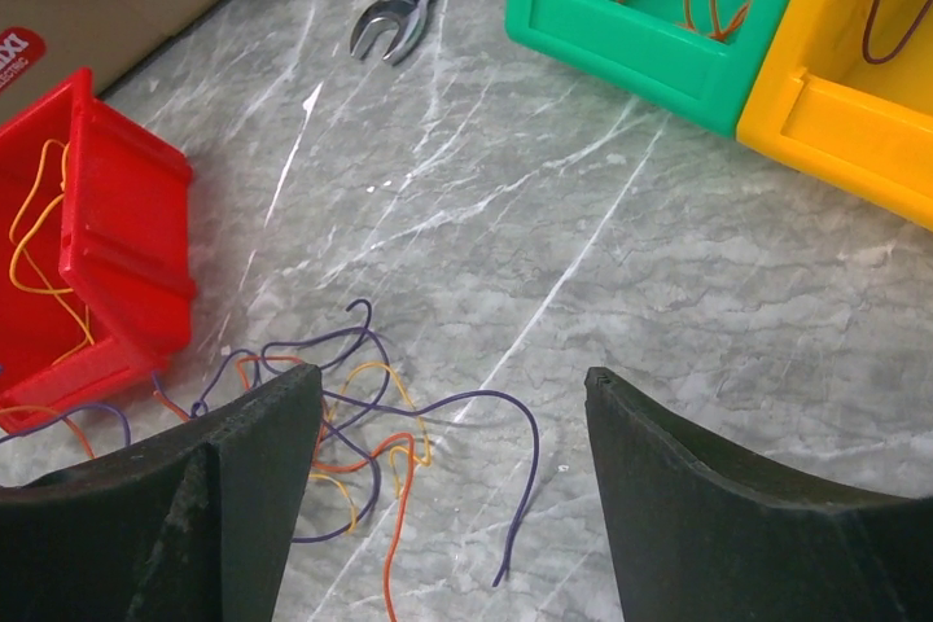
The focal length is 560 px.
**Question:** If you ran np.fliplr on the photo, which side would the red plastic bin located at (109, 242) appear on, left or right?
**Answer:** right

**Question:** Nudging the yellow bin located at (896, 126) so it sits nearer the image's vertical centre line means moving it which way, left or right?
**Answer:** left

